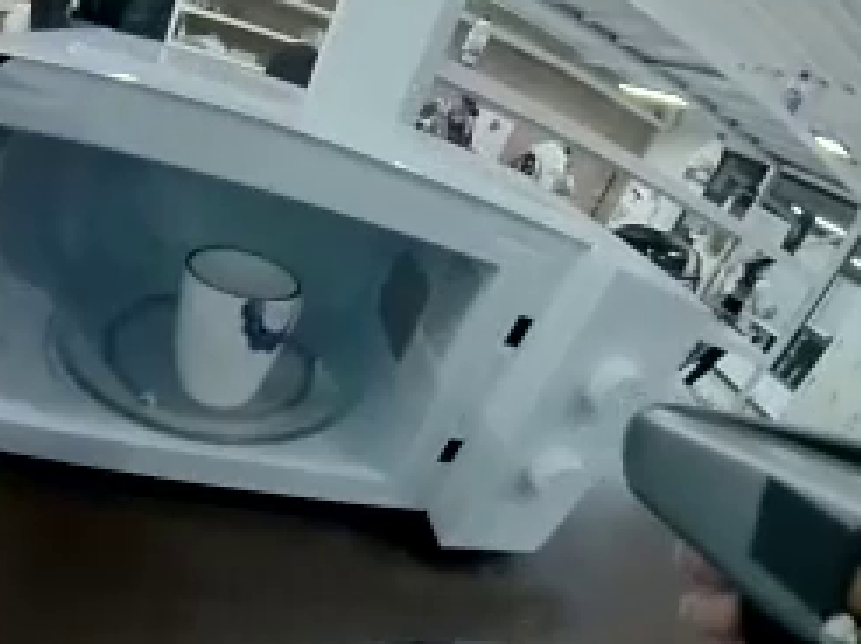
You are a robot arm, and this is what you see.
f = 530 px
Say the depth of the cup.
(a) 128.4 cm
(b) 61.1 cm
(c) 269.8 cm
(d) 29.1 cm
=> d
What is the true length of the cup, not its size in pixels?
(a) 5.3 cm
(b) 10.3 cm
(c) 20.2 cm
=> b
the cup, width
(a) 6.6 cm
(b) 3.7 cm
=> a
